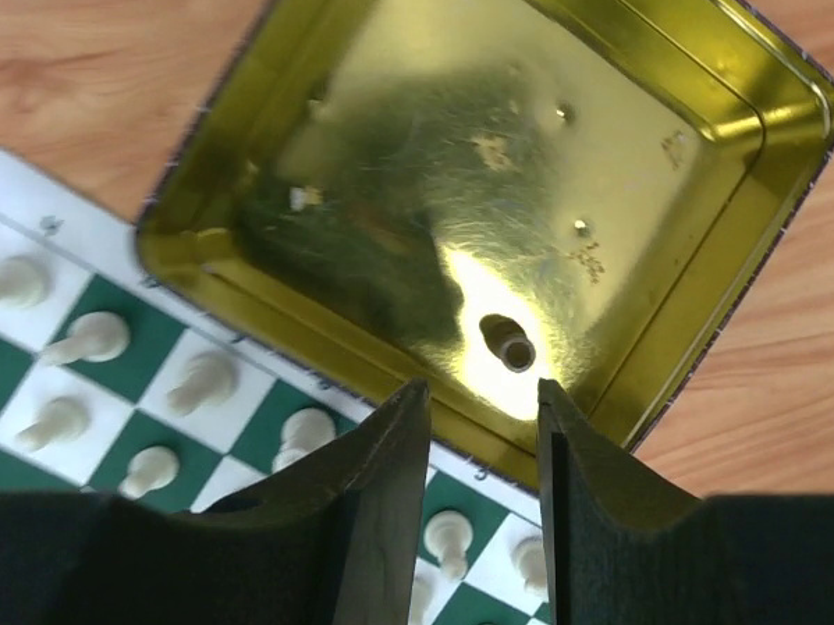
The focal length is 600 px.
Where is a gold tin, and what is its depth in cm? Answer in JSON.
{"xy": [493, 171], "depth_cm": 23.2}
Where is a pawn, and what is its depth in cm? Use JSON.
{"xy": [96, 340], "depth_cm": 21.4}
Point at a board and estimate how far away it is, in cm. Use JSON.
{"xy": [2, 213], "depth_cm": 20.7}
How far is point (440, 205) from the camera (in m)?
0.231
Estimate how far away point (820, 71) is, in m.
0.195
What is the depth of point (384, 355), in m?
0.237
